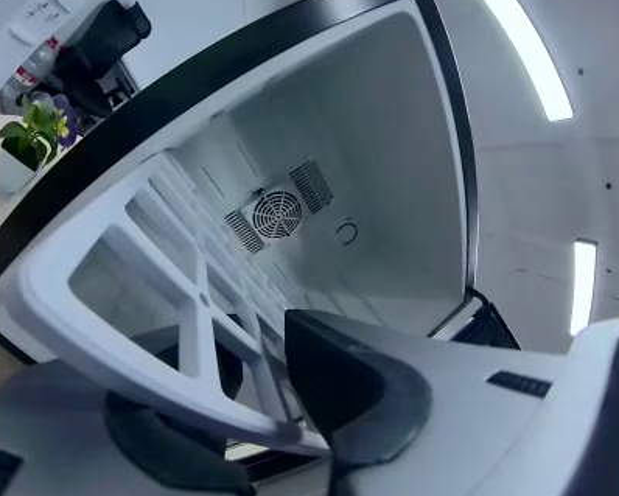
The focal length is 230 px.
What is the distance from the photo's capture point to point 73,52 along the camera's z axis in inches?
27.16

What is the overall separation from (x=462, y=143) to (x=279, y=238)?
290mm

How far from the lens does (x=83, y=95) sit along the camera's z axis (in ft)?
3.029

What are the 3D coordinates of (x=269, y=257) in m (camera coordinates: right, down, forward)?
(-0.068, 0.017, 0.406)

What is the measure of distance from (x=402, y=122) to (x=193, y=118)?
0.193m

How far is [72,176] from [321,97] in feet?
0.973

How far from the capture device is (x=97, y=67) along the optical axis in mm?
1014

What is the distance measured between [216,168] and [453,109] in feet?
0.918

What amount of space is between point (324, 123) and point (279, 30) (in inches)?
9.69

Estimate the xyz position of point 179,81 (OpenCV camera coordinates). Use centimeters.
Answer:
(-6.0, -7.9, 8.2)

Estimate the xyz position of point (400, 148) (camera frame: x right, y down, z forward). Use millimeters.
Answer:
(101, -102, 236)

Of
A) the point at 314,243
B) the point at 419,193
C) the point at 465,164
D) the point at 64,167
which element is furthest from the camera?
the point at 314,243

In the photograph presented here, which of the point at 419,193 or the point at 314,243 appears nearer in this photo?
the point at 419,193

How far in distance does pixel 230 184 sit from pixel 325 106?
17.4 cm

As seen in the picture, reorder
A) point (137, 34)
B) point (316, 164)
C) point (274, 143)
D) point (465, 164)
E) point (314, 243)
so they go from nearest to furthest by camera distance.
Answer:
point (465, 164) < point (274, 143) < point (316, 164) < point (314, 243) < point (137, 34)

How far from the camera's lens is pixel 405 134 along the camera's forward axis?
213 mm

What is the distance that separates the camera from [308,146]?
33.4 cm

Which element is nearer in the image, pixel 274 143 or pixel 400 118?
pixel 400 118

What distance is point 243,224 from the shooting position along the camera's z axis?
354mm

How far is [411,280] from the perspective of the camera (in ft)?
1.280

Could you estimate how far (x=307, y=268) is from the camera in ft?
1.486

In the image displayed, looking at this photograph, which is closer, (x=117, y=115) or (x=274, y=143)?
(x=117, y=115)

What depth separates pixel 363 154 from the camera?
0.310 metres
